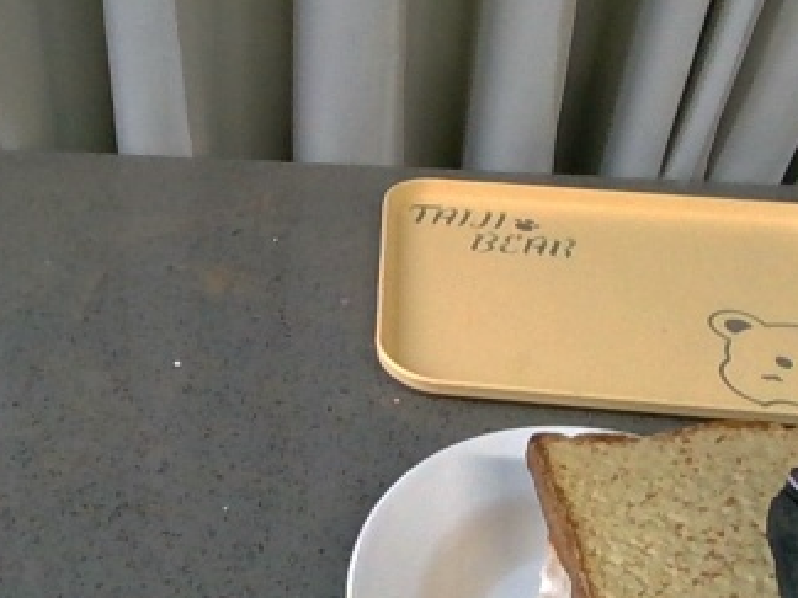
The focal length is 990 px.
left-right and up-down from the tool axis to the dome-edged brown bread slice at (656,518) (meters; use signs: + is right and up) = [0.122, -0.171]
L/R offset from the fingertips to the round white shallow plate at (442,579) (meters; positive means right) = 0.054
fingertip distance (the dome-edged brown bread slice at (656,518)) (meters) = 0.274
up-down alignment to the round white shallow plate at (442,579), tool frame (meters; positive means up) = -0.218
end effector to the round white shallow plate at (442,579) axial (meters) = 0.193
